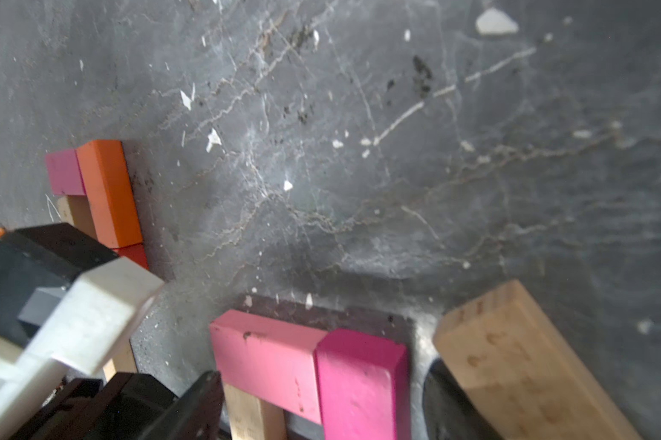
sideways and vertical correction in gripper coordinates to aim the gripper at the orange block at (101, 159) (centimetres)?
13.1cm left and 4.4cm up
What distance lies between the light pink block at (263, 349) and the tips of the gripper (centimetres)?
Roughly 3.4cm
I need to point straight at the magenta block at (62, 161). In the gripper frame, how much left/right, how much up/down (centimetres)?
18.0cm left and 3.6cm up
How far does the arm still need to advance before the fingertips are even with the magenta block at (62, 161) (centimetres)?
Roughly 12.6cm
